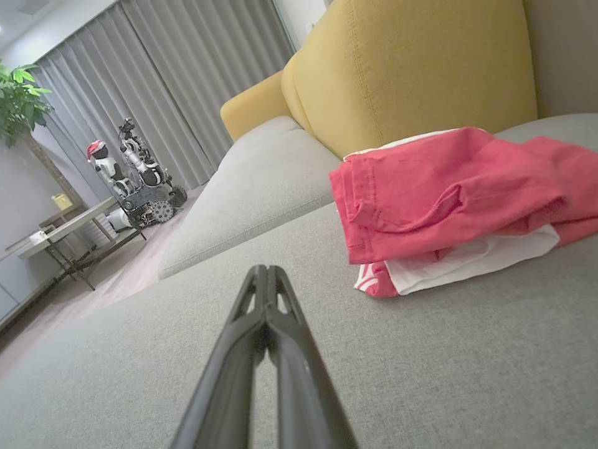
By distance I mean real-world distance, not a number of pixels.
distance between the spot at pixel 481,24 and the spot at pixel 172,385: 26.7 inches.
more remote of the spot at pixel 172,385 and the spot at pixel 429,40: The spot at pixel 429,40.
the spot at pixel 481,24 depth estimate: 21.1 inches.
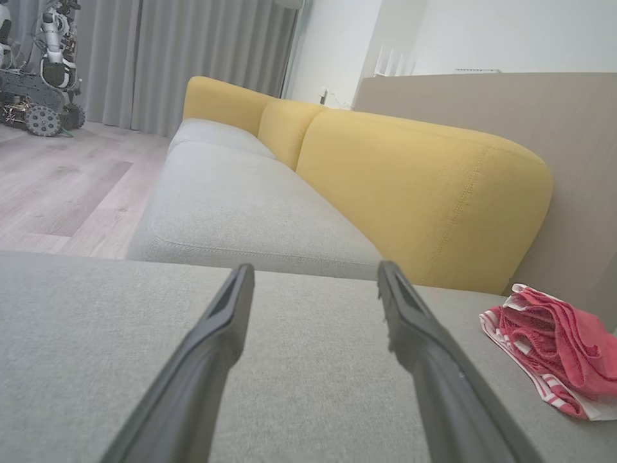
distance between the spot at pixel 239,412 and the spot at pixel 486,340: 13.9 inches.
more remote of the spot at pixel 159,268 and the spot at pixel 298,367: The spot at pixel 159,268.
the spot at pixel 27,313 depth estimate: 10.7 inches.
